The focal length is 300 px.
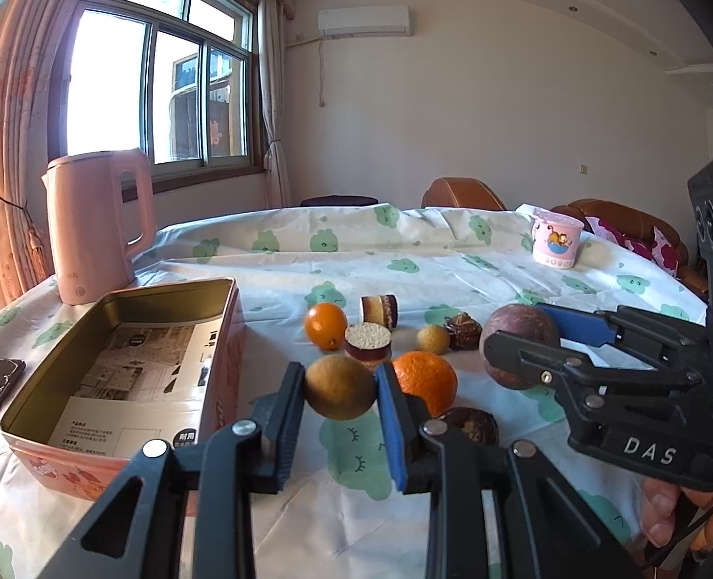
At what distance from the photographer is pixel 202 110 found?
1.444m

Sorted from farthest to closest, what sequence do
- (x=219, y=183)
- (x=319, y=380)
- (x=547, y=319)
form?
1. (x=219, y=183)
2. (x=547, y=319)
3. (x=319, y=380)

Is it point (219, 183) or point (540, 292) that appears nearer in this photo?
point (540, 292)

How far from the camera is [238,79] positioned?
179.2 cm

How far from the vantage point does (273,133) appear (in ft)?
6.821

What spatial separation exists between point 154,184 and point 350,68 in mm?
1934

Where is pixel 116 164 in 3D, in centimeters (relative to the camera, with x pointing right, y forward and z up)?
(-33.6, 29.4, 18.2)

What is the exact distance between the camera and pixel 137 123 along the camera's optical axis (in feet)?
3.337

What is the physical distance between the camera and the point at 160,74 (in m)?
1.050

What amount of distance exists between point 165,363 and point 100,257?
9.79 inches

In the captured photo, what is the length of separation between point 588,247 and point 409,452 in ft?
1.911

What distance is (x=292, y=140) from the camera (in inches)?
93.49

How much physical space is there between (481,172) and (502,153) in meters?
0.278

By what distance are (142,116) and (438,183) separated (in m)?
1.705

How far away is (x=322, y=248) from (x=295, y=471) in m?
0.363

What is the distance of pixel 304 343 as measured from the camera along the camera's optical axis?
0.244 m

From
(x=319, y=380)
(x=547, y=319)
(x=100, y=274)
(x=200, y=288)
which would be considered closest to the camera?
(x=319, y=380)

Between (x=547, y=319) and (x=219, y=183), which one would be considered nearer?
(x=547, y=319)

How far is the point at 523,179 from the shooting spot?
225.3 cm

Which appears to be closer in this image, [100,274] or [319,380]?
[319,380]

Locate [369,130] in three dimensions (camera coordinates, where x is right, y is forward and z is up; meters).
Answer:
(0.125, 2.302, 1.355)

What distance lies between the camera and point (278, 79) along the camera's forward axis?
191.1cm

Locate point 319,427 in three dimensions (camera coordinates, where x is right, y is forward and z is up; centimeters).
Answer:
(-2.1, 16.2, -8.1)
